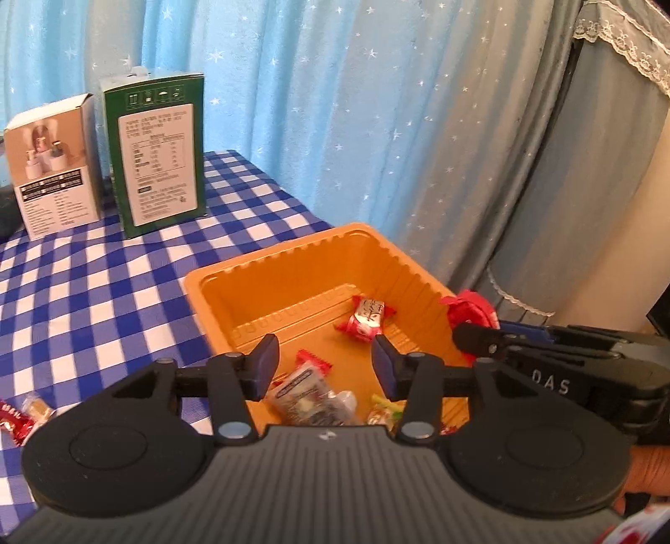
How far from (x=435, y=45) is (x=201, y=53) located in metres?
0.588

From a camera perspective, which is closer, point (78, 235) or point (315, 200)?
point (78, 235)

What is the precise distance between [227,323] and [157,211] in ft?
0.653

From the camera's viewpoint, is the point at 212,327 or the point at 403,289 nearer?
the point at 212,327

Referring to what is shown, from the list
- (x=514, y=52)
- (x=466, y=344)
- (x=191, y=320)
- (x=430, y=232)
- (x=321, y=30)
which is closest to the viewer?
(x=466, y=344)

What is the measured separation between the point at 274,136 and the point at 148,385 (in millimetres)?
743

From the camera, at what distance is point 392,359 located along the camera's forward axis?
0.350 ft

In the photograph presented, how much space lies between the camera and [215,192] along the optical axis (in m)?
0.478

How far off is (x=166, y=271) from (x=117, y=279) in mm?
61

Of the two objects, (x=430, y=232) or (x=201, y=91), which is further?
(x=430, y=232)

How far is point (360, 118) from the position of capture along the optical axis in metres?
0.719

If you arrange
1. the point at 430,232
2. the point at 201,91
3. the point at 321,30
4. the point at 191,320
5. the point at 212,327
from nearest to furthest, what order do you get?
the point at 212,327, the point at 191,320, the point at 201,91, the point at 321,30, the point at 430,232

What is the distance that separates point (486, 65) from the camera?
742mm

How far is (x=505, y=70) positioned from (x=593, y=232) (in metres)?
0.600

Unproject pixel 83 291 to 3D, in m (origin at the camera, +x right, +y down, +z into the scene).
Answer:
(-0.274, 0.030, 0.277)

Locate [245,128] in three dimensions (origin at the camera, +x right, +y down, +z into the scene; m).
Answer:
(-0.182, -0.306, 0.642)

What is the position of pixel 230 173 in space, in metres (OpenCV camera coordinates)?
(-0.176, -0.167, 0.541)

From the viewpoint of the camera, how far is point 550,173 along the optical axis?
809mm

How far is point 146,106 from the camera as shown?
0.277m

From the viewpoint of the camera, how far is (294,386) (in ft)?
0.731

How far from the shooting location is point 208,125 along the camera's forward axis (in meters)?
0.590

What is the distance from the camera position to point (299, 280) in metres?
0.319

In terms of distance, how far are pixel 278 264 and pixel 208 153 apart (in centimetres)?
44.3
